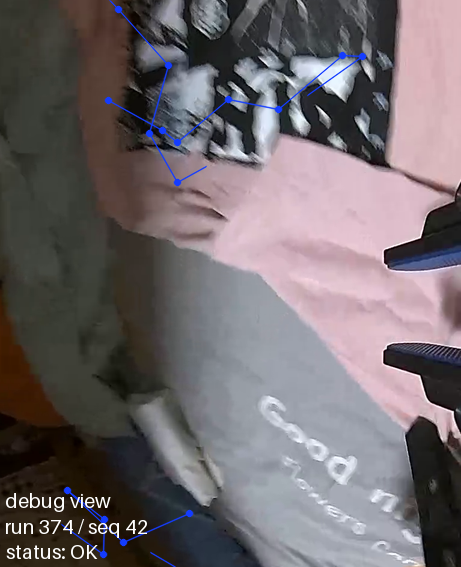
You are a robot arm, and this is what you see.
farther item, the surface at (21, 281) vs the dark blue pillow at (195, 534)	surface at (21, 281)
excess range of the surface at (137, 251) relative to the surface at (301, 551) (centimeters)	13.9
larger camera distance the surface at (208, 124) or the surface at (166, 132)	surface at (166, 132)
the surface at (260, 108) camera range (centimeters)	21.9
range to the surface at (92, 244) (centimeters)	60.5
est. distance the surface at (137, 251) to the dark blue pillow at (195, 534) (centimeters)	49.1
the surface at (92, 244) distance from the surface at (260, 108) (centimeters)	46.5
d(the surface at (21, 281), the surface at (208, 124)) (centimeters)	58.9
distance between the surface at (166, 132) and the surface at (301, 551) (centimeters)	48.0
